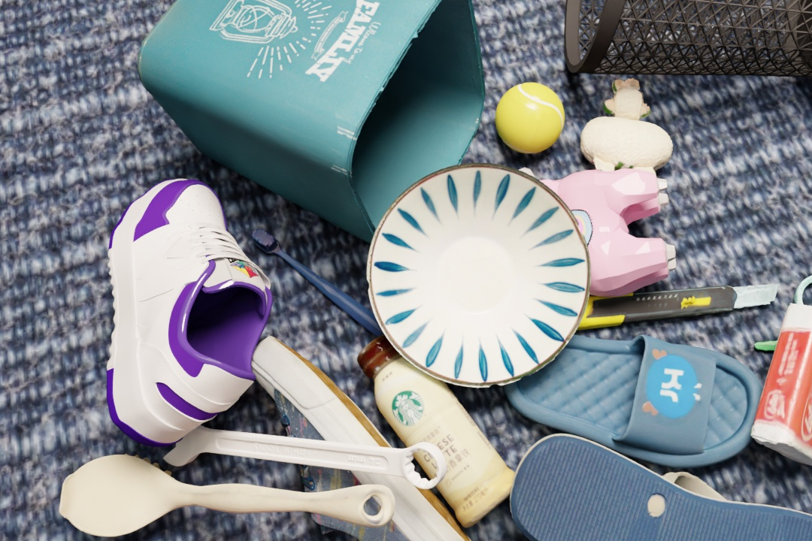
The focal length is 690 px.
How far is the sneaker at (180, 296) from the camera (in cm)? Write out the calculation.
Edge pixels: (177, 179), (173, 443)
Actual span parallel to the image plane ≈ 20.8 cm
Span in the image = √((177 - 173)² + (443 - 179)²) = 264 px
Distance = focal length · actual span / span in the image = 690 · 20.8 / 264 = 54.4 cm
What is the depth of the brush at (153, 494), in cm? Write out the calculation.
Edge pixels: (60, 496), (394, 496)
Actual span parallel to the image plane ≈ 24.1 cm
Span in the image = 394 - 60 = 334 px
Distance = focal length · actual span / span in the image = 690 · 24.1 / 334 = 49.8 cm
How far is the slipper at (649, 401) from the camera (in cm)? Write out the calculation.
Edge pixels: (507, 384), (750, 440)
Actual span parallel to the image plane ≈ 20.3 cm
Span in the image = √((750 - 507)² + (440 - 384)²) = 249 px
Distance = focal length · actual span / span in the image = 690 · 20.3 / 249 = 56.3 cm
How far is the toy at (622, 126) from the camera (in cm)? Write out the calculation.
Edge pixels: (627, 78), (627, 168)
Actual span parallel to the image plane ≈ 8.5 cm
Span in the image = 168 - 78 = 90 px
Distance = focal length · actual span / span in the image = 690 · 8.5 / 90 = 65.2 cm
